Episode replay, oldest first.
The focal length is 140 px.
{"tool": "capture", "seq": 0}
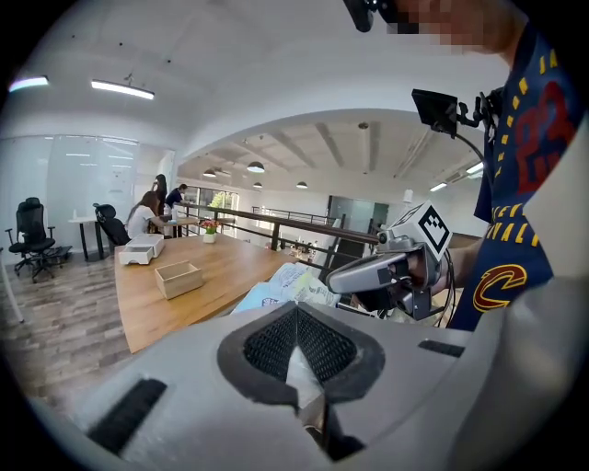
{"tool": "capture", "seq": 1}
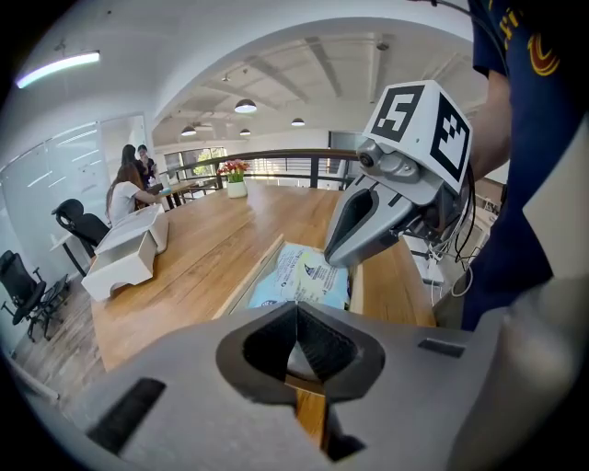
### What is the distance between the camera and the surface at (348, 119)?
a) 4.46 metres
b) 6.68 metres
a

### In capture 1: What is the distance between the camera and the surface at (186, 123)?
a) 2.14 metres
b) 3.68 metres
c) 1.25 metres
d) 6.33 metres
b

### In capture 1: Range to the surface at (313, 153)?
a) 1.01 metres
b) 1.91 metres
a

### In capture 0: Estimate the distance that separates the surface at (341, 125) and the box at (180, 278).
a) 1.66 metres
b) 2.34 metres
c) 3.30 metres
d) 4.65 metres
d

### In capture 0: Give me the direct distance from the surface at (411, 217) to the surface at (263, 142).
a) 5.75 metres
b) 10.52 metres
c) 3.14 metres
a

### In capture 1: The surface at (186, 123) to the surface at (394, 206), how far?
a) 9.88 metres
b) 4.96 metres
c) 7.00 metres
c

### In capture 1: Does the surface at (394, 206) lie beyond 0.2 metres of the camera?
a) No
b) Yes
a

